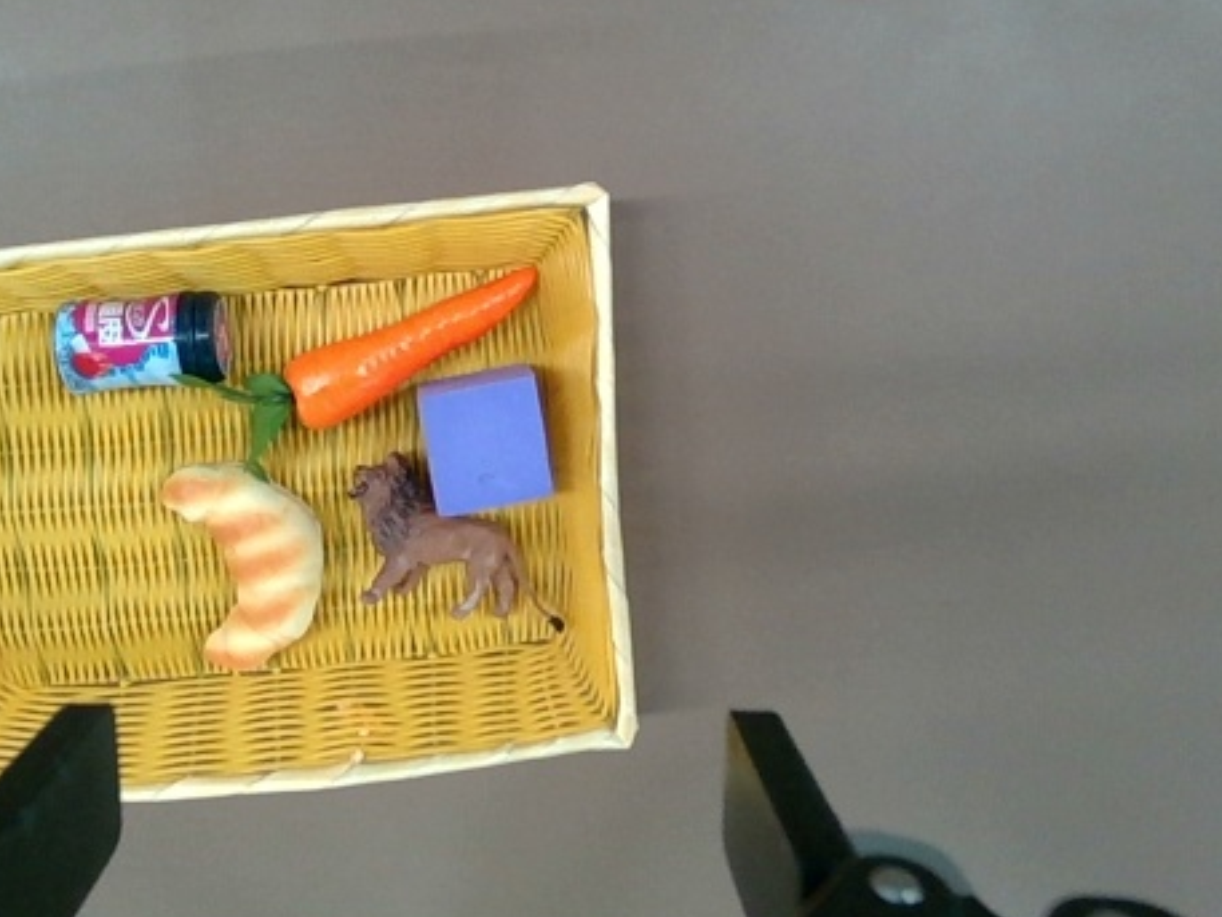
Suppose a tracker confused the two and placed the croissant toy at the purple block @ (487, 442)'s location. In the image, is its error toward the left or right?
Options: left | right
right
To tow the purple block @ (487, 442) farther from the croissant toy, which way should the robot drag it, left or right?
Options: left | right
right
